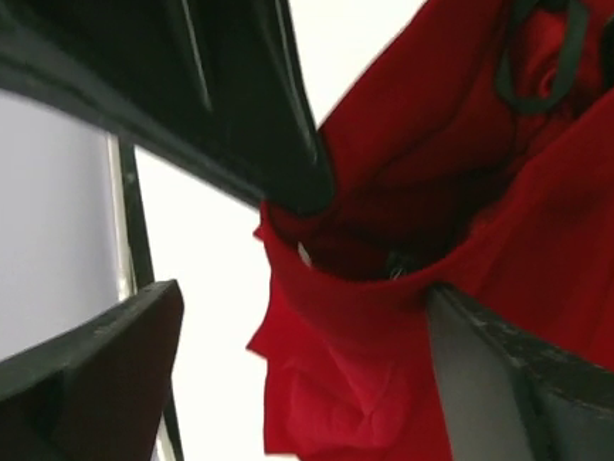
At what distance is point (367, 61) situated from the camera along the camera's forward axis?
16.10 inches

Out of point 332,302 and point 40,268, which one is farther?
point 40,268

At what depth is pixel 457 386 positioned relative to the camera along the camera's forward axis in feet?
0.328

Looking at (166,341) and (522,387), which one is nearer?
(522,387)

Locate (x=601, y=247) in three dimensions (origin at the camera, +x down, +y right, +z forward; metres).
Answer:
(0.008, 0.138, 0.253)

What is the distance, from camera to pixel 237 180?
0.133 metres

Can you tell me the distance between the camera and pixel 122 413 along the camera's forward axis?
99mm

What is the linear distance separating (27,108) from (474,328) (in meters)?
0.626

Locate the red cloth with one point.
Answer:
(548,239)

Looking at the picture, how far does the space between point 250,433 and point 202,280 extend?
0.495 ft

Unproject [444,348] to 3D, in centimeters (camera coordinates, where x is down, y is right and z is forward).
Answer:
(2.4, 2.8, 11.0)

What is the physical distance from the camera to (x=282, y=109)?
0.441 ft

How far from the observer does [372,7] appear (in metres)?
0.406

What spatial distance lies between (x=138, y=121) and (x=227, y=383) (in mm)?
428

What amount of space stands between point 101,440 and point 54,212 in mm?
569

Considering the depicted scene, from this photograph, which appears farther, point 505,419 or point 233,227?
point 233,227

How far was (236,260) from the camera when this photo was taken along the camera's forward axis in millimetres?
509

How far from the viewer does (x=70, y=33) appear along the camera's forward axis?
0.358 feet
